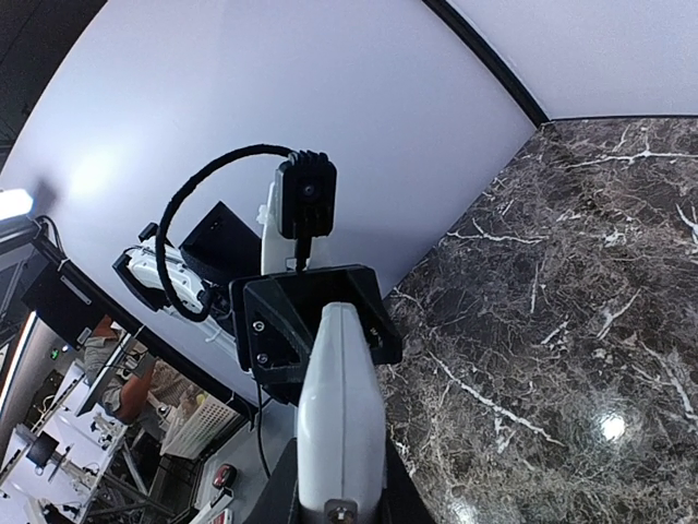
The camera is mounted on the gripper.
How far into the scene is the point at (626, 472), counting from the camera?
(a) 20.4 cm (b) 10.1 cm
(a) 20.4 cm
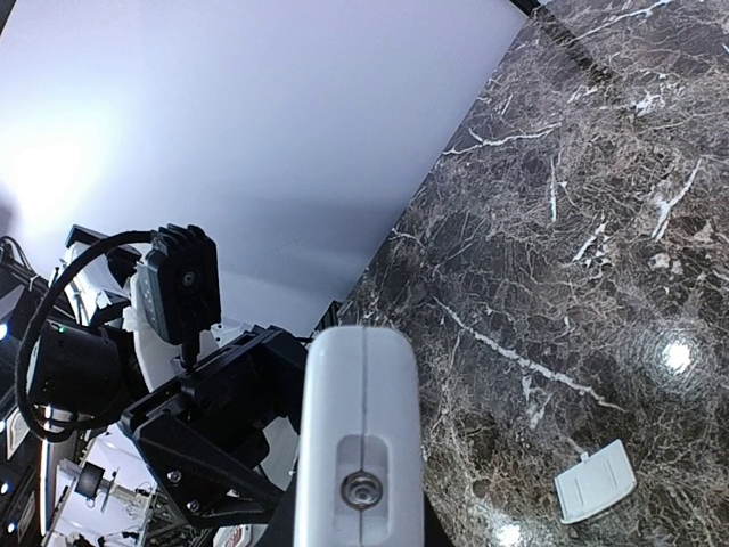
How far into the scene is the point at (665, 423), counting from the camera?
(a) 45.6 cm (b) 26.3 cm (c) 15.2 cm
(c) 15.2 cm
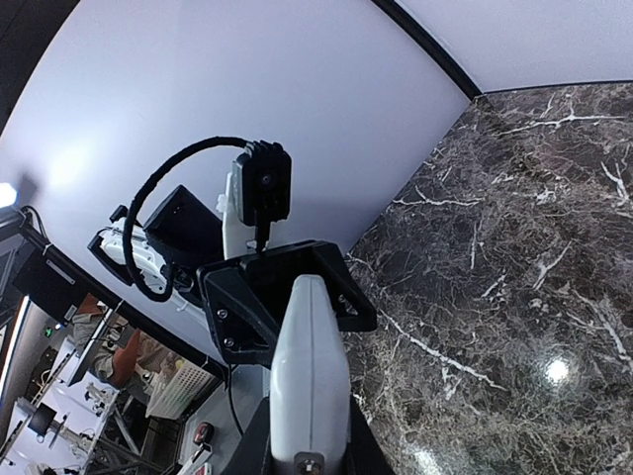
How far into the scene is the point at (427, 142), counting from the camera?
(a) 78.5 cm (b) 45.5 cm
(a) 78.5 cm
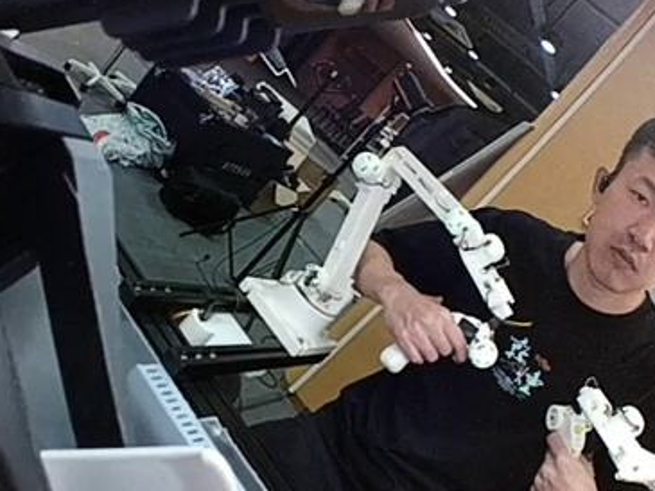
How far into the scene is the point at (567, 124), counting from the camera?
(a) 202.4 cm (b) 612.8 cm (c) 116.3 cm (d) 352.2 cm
(a) 202.4 cm
